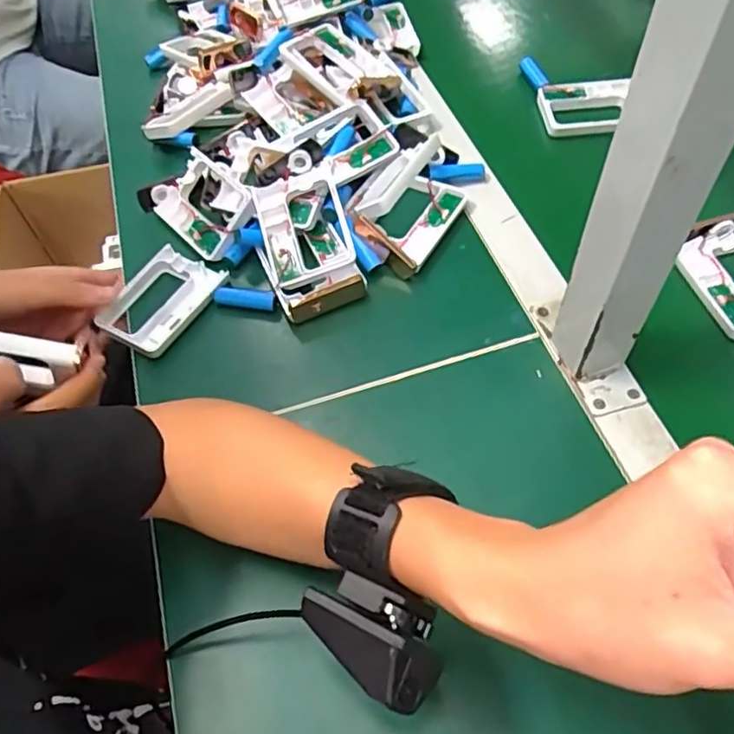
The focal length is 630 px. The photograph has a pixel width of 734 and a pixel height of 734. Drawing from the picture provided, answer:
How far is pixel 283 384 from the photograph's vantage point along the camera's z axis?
45.9 cm

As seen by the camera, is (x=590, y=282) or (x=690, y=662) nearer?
(x=690, y=662)

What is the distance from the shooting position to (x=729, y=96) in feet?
0.894

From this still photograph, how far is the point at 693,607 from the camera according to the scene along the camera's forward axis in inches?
7.18

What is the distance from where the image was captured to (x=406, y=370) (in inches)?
18.04

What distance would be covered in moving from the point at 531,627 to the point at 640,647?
0.035m

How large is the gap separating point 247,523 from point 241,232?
0.277 meters

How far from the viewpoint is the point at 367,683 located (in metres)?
0.257

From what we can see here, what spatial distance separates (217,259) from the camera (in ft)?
1.721

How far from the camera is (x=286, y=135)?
22.00 inches

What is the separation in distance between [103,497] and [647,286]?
31.8 cm

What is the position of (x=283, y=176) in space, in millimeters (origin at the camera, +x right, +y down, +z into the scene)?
(-71, -160, 517)

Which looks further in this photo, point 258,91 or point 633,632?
point 258,91

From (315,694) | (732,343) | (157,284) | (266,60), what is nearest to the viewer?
(315,694)

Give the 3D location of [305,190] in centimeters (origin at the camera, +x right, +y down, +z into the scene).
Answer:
(-5.2, -14.6, 51.3)

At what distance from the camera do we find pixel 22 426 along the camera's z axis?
11.84 inches

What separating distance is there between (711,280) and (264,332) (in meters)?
0.341

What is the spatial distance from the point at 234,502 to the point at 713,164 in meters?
0.284

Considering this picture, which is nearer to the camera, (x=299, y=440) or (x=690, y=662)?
(x=690, y=662)

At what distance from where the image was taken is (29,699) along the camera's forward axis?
0.262 metres

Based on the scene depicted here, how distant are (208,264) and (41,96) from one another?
31.35 inches

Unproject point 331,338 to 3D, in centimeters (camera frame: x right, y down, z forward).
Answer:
(-3.0, -2.3, 48.4)

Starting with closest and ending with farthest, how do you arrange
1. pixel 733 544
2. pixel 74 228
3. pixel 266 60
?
pixel 733 544 < pixel 266 60 < pixel 74 228
